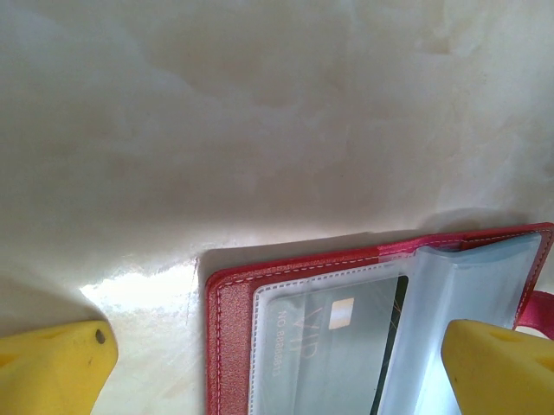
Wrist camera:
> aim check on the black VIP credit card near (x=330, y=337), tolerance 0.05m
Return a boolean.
true
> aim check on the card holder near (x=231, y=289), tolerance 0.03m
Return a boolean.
true
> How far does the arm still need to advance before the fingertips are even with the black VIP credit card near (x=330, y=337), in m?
Looks like 0.017m.
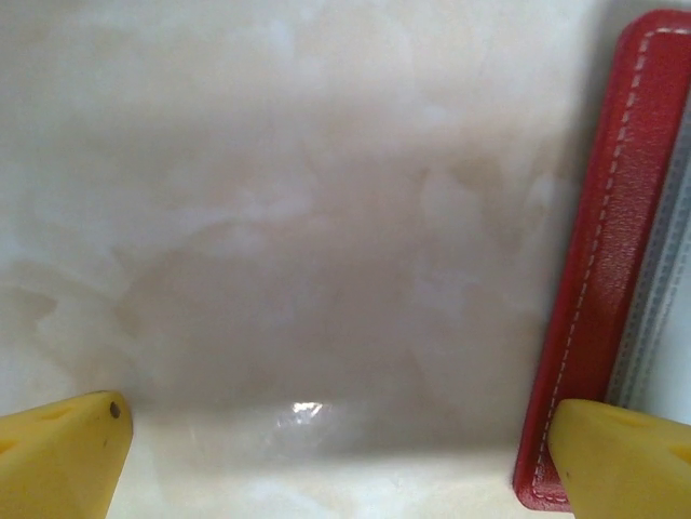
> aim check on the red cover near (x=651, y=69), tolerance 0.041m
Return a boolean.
false
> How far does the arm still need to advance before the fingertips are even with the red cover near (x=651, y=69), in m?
Looks like 0.010m.
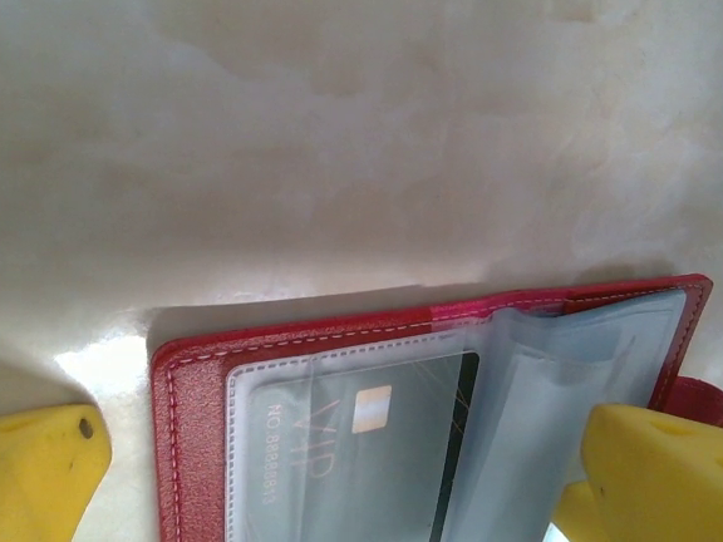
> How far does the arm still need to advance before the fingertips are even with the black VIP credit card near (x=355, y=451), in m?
Looks like 0.013m.
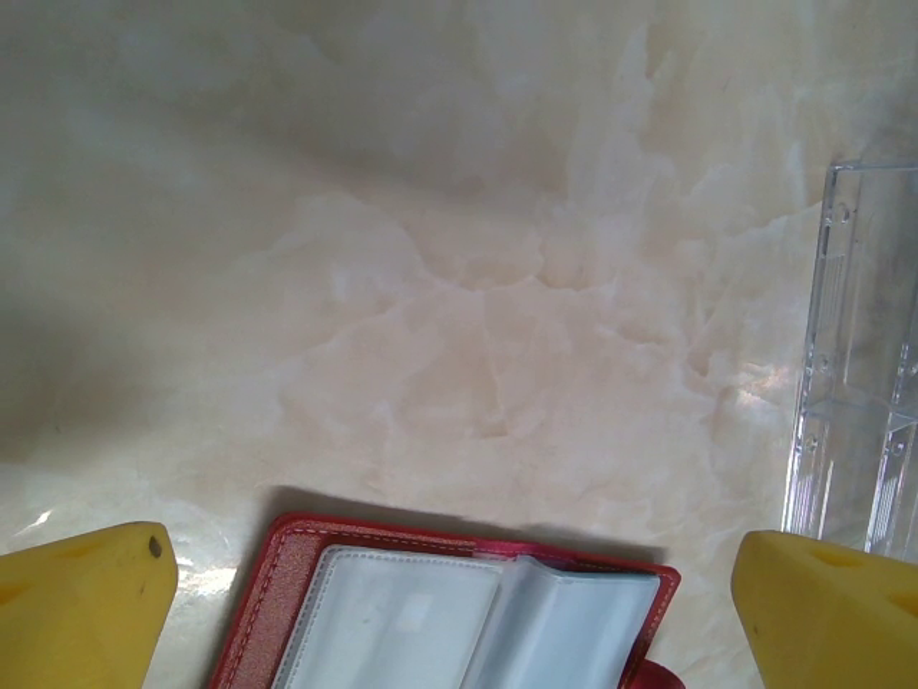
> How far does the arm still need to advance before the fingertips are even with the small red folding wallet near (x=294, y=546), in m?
Looks like 0.028m.
